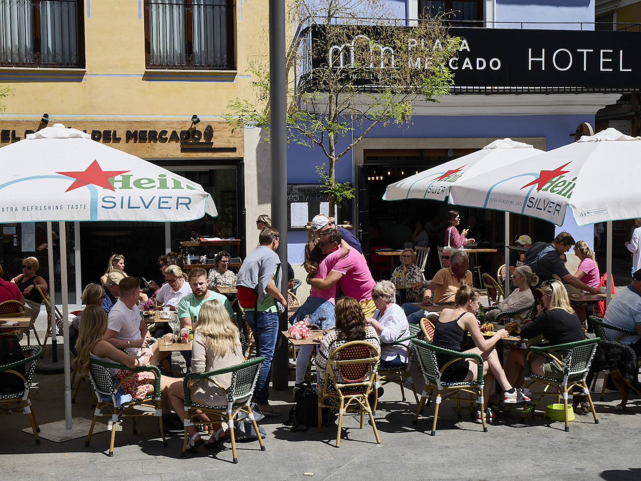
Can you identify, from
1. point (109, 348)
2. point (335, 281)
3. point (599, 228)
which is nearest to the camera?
point (109, 348)

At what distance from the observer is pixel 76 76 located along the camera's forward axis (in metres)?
13.7

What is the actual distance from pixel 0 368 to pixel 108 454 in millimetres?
1203

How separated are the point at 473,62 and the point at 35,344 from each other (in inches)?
377

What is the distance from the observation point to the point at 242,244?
1443cm

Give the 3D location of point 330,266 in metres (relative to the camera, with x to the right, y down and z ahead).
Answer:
(0.11, 0.28, 7.88)

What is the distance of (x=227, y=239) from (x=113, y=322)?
7.56 metres

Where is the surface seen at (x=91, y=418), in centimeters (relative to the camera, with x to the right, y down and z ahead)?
(-233, 181, 729)

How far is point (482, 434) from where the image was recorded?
22.1 ft

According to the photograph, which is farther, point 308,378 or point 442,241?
point 442,241

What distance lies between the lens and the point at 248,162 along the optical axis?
14.2 meters

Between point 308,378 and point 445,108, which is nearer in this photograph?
point 308,378

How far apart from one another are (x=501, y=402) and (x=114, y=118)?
958 cm

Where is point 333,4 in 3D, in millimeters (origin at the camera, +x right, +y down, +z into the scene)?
(231, -4138, 12626)

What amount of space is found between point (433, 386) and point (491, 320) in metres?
2.00

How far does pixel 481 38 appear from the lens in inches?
561

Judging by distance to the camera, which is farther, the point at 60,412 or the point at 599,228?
the point at 599,228

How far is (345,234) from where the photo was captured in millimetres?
9588

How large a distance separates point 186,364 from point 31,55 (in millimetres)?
8159

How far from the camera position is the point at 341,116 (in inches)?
567

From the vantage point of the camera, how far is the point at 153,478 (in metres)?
5.66

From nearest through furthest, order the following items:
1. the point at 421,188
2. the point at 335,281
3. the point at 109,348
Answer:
the point at 109,348 → the point at 335,281 → the point at 421,188

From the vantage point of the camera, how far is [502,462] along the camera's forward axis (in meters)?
5.98
